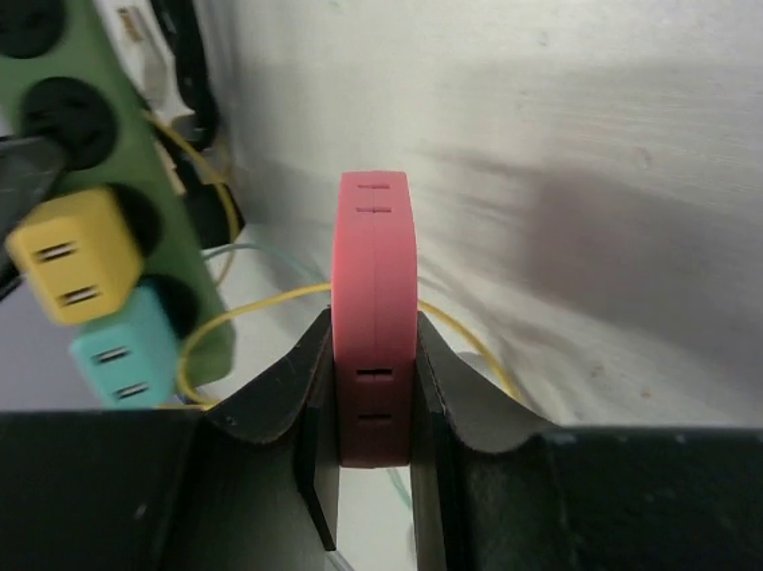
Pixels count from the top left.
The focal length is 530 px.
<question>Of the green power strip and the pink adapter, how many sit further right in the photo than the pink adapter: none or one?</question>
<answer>None</answer>
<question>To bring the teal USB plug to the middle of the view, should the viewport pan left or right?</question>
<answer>Left</answer>
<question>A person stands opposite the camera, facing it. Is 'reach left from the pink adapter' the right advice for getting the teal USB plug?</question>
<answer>No</answer>
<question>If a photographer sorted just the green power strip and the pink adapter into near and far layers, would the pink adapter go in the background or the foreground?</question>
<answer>The foreground</answer>
